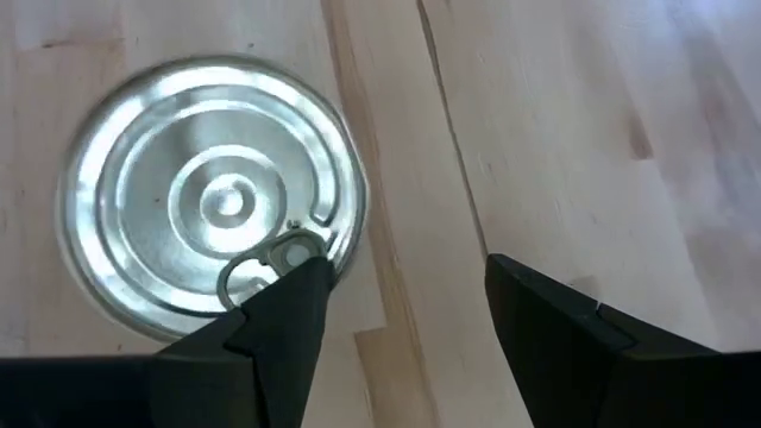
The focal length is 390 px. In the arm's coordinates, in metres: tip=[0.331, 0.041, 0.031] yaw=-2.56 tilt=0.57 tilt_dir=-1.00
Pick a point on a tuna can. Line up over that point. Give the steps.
Tuna can: at (215, 164)
Going straight down, the gripper lands at: (404, 282)
Offset right in the image ≈ -0.074 m
Offset up in the image ≈ 0.045 m
Image right, in the arm's axes = (cos(yaw), sin(yaw)) = (cos(-2.56), sin(-2.56)) = (-0.836, -0.549)
Image up, in the arm's axes = (-sin(yaw), cos(yaw)) = (0.549, -0.836)
Move = offset right * image right + offset up * image up = -0.074 * (-0.836, -0.549) + 0.045 * (0.549, -0.836) = (0.087, 0.003) m
Target = tip + move = (0.331, 0.041) + (0.087, 0.003) = (0.418, 0.044) m
Length of the move = sqrt(0.087^2 + 0.003^2) = 0.087 m
Lined up to begin with (within 0.02 m)? 0.087 >= 0.02, so no
